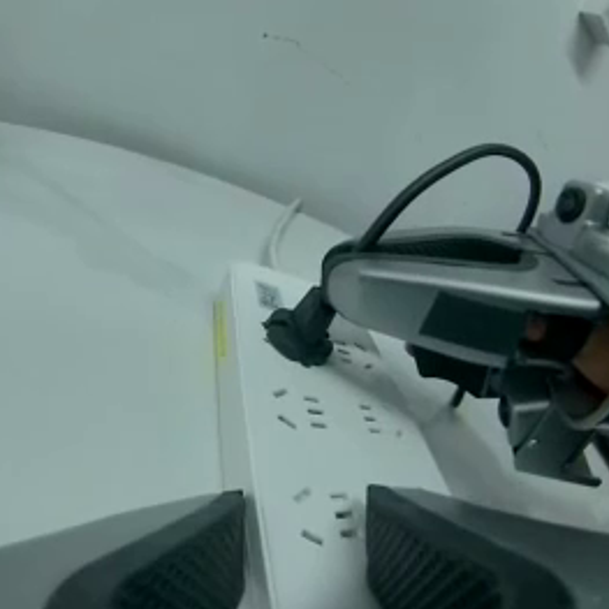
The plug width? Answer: 2.6 centimeters
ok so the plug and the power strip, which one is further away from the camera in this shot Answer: the plug
